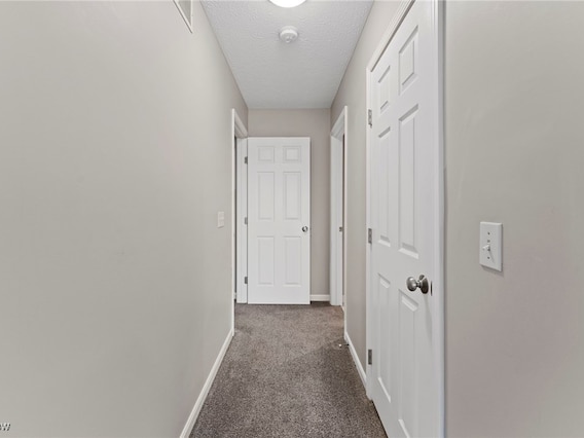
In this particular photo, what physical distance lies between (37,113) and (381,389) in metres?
1.85

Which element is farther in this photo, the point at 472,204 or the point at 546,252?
the point at 472,204

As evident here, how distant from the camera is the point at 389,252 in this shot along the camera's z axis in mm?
1547

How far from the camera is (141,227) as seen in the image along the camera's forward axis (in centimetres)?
109

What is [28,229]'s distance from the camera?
612mm

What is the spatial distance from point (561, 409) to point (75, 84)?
1.28m

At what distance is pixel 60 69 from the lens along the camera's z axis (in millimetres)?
691

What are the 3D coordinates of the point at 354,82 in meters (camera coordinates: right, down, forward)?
(0.48, -1.06, 2.40)

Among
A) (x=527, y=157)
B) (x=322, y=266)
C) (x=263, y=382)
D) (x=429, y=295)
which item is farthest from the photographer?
(x=322, y=266)

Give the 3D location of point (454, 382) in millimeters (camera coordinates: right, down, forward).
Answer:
(519, 524, 990)

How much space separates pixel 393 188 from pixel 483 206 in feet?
2.17

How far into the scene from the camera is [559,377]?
0.61 metres

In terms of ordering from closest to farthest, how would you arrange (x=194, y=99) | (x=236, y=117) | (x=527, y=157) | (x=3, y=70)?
(x=3, y=70), (x=527, y=157), (x=194, y=99), (x=236, y=117)

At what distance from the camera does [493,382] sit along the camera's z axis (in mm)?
806

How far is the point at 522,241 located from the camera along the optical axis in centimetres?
70

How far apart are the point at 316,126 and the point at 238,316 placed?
2.38 meters

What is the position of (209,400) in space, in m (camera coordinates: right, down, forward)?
(-0.50, 1.10, 1.82)

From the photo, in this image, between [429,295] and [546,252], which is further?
[429,295]

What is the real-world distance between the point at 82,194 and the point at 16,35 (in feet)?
1.16

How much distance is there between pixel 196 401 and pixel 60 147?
1.55 meters

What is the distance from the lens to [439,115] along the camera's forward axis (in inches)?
40.6

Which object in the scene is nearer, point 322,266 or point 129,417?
point 129,417

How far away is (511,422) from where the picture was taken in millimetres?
742
